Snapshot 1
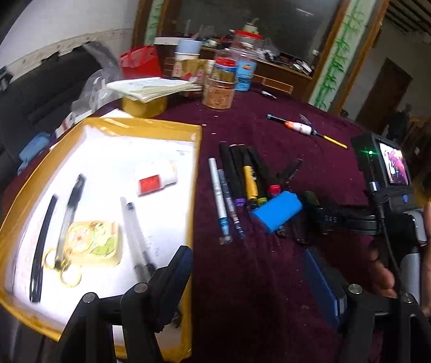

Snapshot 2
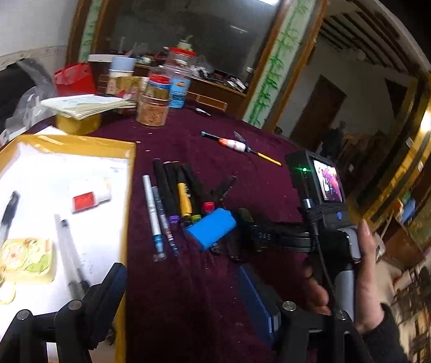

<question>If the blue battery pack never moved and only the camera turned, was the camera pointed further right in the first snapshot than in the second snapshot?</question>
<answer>no</answer>
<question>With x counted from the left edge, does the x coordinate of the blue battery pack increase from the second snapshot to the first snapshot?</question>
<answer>yes</answer>
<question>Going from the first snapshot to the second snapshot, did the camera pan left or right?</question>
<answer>right</answer>
